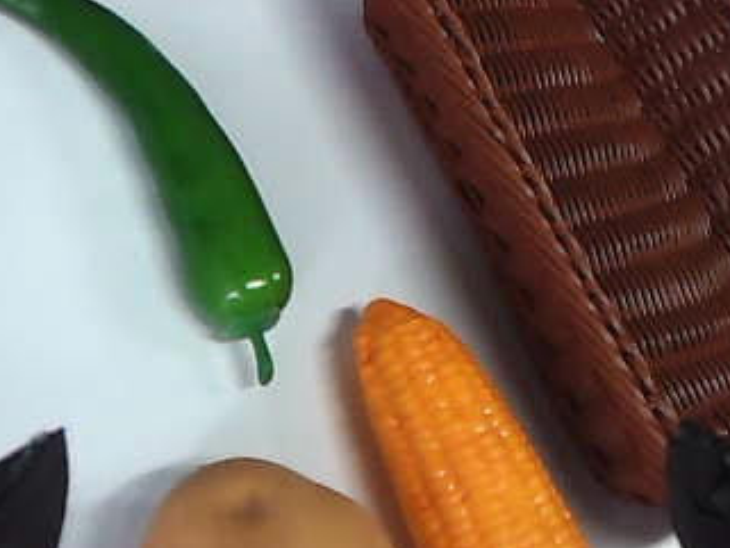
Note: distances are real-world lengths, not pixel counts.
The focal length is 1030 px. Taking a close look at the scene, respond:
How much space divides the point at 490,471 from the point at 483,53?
0.207 meters

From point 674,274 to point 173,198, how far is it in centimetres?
22.1

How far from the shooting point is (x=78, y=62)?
37.2cm

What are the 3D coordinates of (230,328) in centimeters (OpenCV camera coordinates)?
(-4.2, 1.7, 32.6)

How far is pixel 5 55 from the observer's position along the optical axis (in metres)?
0.359

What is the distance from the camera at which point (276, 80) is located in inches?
16.27

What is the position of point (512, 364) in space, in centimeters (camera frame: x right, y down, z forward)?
(5.7, 3.5, 39.7)

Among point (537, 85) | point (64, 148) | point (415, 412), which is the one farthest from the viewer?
point (537, 85)

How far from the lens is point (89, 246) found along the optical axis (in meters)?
0.341

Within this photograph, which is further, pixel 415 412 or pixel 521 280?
pixel 521 280

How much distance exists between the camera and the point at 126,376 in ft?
1.070

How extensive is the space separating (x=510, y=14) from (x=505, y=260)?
0.147 metres

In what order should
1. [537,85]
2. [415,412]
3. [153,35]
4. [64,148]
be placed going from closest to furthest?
[415,412] → [64,148] → [153,35] → [537,85]

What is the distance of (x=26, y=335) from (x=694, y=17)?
31.6 centimetres

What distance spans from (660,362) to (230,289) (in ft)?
0.604

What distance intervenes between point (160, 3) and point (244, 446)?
0.595 feet

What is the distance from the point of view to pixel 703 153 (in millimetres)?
461

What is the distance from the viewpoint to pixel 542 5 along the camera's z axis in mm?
481

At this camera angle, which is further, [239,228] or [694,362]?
[694,362]

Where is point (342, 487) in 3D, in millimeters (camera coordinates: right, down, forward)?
(-7, 70, 341)

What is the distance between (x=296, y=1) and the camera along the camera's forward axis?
440 mm

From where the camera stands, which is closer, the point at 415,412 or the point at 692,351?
the point at 415,412

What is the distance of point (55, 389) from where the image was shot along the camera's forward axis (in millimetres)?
313
